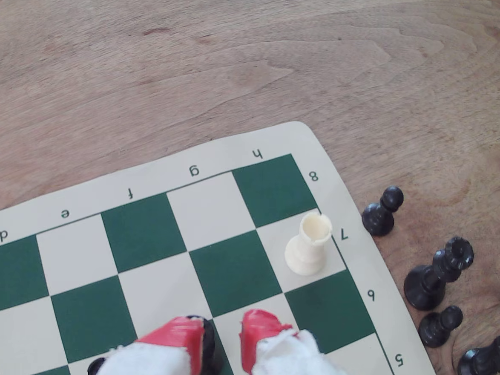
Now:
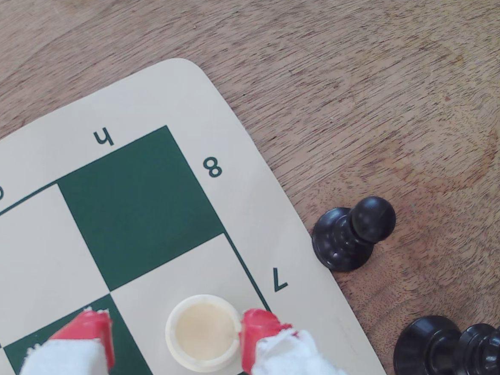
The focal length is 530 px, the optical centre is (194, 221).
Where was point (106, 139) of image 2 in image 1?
[259, 155]
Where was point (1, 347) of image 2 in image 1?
[187, 251]
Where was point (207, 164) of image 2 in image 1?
[311, 174]
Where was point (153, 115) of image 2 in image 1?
[284, 148]
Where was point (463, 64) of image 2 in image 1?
[453, 142]
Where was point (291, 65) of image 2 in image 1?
[357, 133]
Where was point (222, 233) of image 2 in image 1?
[316, 208]
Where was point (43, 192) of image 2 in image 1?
[222, 174]
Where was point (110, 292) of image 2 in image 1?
[256, 228]
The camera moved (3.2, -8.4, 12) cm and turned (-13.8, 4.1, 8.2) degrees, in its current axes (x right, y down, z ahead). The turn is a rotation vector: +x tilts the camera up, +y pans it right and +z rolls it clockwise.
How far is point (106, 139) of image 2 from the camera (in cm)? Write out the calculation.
Match in image 1: (259, 155)
Lens distortion: small
Without the rotation = (259, 155) rotated by (13.8, -4.1, -8.2) degrees = (203, 13)
Parallax in y = 13 - 139 = -126 px
Pixels from centre = 13 - 221 = -208 px
Depth = (focal length × move down - pixels from centre × move ahead) / parallax = (530 × (-8.4) - (-208) × 12) / (-126) = (-4452 - (-2496)) / (-126) = -1956 / (-126) = 15.5 cm
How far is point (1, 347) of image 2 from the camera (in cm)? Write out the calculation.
Match in image 1: (187, 251)
Lens distortion: too large to triangulate
Depth ≈ 14.1 cm
